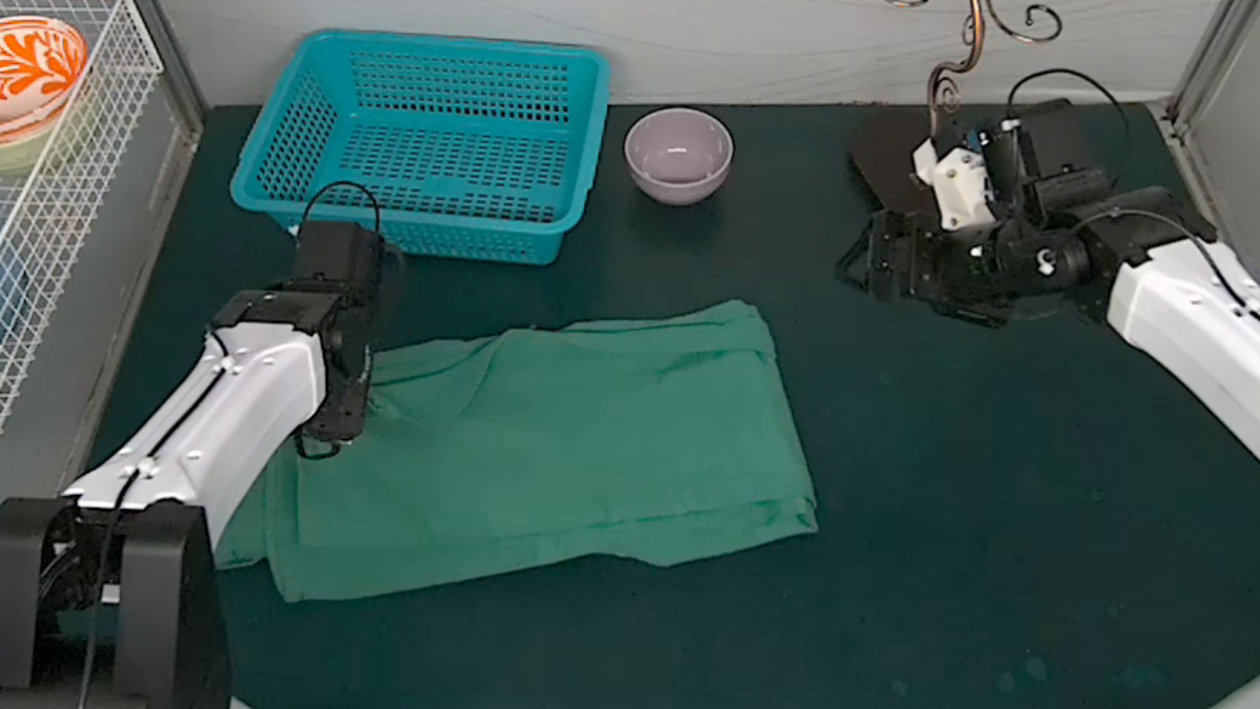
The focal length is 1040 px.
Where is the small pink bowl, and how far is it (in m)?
(677, 155), 1.145 m
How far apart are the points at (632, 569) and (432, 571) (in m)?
0.166
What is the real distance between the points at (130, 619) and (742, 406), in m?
0.596
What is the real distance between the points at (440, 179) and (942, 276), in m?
0.606
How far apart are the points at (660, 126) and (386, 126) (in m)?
0.330
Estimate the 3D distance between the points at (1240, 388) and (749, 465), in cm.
46.5
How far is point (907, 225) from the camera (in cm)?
76.9
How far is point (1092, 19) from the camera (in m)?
1.165
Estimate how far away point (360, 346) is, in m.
0.687
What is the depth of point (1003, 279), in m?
0.714
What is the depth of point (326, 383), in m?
0.641
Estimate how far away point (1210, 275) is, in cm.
56.8
